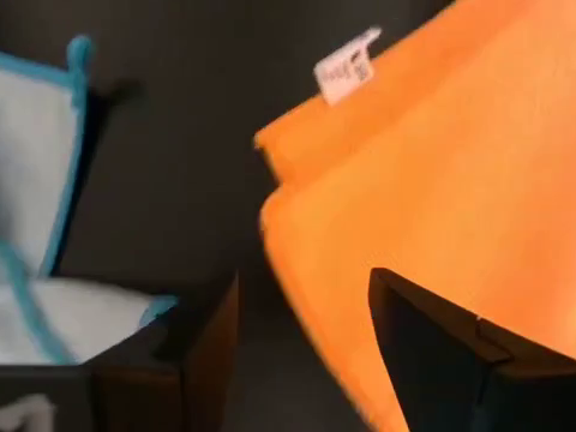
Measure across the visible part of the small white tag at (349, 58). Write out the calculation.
Real size ≈ 1.6 cm
Endpoints: (341, 46), (364, 82)
Apparent size = √((364 − 341)² + (82 − 46)²) = 43 px
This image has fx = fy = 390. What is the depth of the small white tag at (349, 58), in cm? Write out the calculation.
Distance from the camera = focal length × real size ÷ apparent size = 390 × 1.6 ÷ 43 = 14.5 cm
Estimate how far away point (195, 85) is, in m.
0.162
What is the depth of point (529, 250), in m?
0.132
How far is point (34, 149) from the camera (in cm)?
16.9
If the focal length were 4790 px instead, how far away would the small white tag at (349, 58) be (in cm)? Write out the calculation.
Distance from the camera = focal length × real size ÷ apparent size = 4790 × 1.6 ÷ 43 = 178.2 cm
